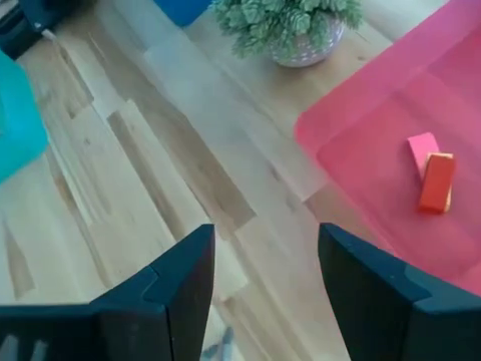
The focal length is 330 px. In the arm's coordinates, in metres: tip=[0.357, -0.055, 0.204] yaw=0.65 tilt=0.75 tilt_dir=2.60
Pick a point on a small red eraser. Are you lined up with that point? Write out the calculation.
Small red eraser: at (441, 164)
Where the gripper would land if it went straight down: (327, 271)
Offset right in the picture ~ 0.102 m
Offset up in the picture ~ 0.083 m
Picture right, in the arm's axes = (cos(yaw), sin(yaw)) = (cos(0.65), sin(0.65)) = (0.796, 0.605)
Picture up, in the arm's axes = (-sin(yaw), cos(yaw)) = (-0.605, 0.796)
Move = offset right * picture right + offset up * picture up = 0.102 * (0.796, 0.605) + 0.083 * (-0.605, 0.796) = (0.031, 0.128) m
Goal = tip + move = (0.357, -0.055) + (0.031, 0.128) = (0.388, 0.073) m
Length of the move = sqrt(0.031**2 + 0.128**2) = 0.132 m
Lined up (within 0.02 m)? 0.132 >= 0.02, so no
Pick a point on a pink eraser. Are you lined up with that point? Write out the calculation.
Pink eraser: at (424, 144)
Where the gripper would land if it went straight down: (327, 271)
Offset right in the picture ~ 0.097 m
Offset up in the picture ~ 0.111 m
Picture right, in the arm's axes = (cos(yaw), sin(yaw)) = (cos(0.65), sin(0.65)) = (0.796, 0.605)
Picture up, in the arm's axes = (-sin(yaw), cos(yaw)) = (-0.605, 0.796)
Move = offset right * picture right + offset up * picture up = 0.097 * (0.796, 0.605) + 0.111 * (-0.605, 0.796) = (0.010, 0.147) m
Goal = tip + move = (0.357, -0.055) + (0.010, 0.147) = (0.367, 0.092) m
Length of the move = sqrt(0.010**2 + 0.147**2) = 0.147 m
Lined up (within 0.02 m)? 0.147 >= 0.02, so no
